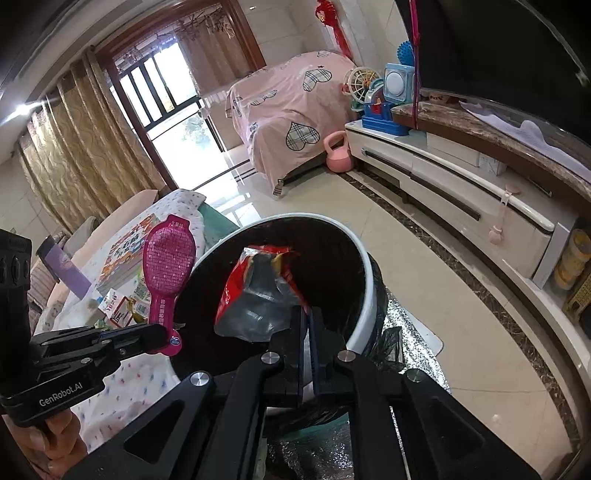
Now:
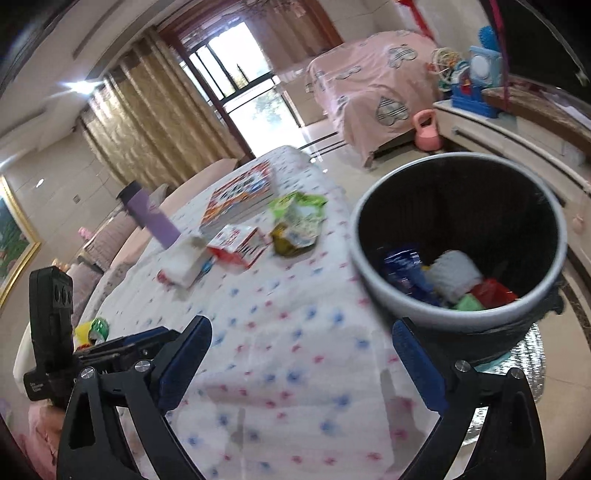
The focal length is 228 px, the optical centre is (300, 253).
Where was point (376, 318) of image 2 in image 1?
hidden
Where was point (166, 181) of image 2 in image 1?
[93, 213]
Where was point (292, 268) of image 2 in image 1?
hidden
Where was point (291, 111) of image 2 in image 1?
[214, 135]
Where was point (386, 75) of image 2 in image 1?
[299, 98]
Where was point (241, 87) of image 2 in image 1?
[168, 111]
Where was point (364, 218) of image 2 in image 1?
[186, 296]
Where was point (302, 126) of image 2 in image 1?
[224, 151]
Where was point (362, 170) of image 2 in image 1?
[272, 198]
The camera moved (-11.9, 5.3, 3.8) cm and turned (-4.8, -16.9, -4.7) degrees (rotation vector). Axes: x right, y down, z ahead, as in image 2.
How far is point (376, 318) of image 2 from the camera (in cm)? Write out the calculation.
Match in image 1: hidden, so can't triangulate
Depth ≈ 15.7 cm
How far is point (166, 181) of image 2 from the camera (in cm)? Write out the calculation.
Match in image 1: (93, 213)
Lens distortion: too large to triangulate
Depth ≈ 219.8 cm
